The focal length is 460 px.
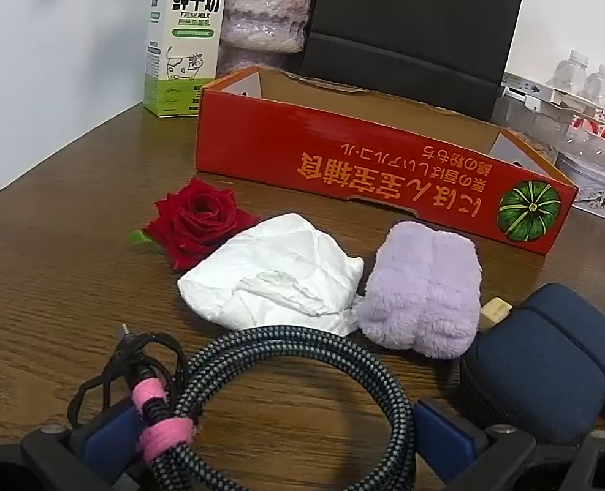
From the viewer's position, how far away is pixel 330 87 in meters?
0.546

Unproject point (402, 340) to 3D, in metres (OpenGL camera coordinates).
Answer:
(0.045, -0.042, -0.197)

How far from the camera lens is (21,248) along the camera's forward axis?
23.5 centimetres

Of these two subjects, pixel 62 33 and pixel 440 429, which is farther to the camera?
pixel 62 33

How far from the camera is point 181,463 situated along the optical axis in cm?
11.9

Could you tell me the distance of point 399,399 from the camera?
0.476ft

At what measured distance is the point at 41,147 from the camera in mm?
715

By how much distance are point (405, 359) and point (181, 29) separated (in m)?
0.446

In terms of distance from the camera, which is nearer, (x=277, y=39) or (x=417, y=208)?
(x=417, y=208)

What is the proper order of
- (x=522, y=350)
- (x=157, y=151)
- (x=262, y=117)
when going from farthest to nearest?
(x=157, y=151) → (x=262, y=117) → (x=522, y=350)

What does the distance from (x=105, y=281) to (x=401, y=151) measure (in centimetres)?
23.8

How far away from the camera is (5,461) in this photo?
7.3cm

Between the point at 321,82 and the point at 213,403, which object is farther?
the point at 321,82

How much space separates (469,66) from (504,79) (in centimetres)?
9.7

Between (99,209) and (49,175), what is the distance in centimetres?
8.3

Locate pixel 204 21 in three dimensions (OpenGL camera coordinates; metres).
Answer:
(-0.111, 0.267, -0.487)

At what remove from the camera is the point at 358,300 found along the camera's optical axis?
227 millimetres

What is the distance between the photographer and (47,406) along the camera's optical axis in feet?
0.482

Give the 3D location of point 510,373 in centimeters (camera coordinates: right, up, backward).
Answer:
(9.2, -5.4, -18.0)

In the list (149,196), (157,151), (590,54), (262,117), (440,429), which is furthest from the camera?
(590,54)

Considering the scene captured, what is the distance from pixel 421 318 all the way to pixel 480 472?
0.400 ft

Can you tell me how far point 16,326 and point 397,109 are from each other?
1.610 ft

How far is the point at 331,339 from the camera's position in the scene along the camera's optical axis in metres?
0.163
